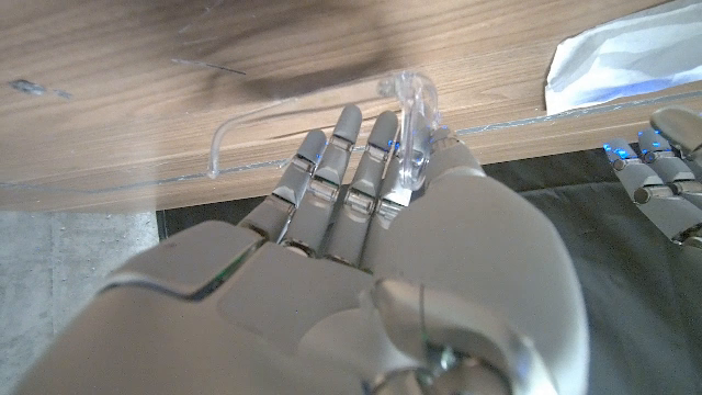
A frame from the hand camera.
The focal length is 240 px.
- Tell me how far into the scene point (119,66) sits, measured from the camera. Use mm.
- 134mm
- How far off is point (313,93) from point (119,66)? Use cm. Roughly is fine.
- 11cm
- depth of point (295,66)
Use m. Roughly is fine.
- 0.15m
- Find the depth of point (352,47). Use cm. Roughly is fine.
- 14cm
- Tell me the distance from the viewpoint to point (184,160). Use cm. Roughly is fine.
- 29cm
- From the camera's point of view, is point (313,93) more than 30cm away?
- no
